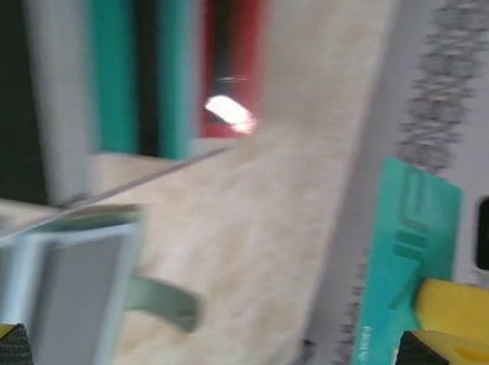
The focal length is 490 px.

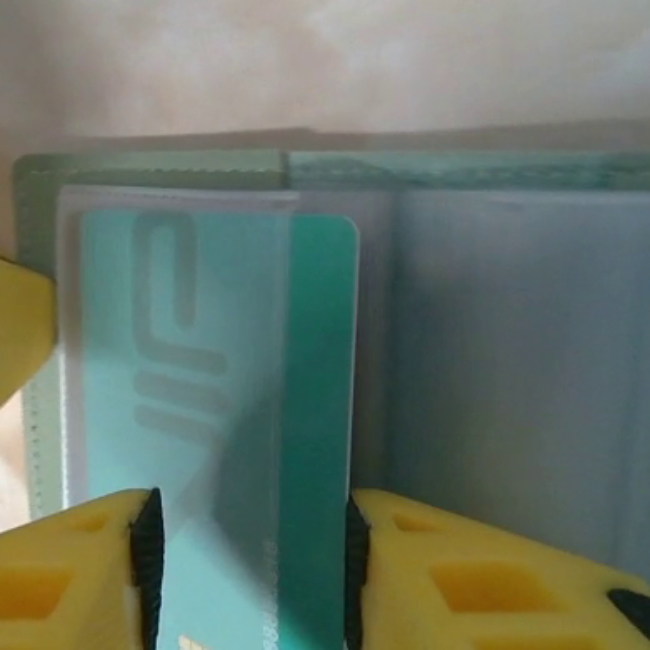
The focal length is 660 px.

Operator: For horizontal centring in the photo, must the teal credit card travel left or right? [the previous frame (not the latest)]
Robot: left
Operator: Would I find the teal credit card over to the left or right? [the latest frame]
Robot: left
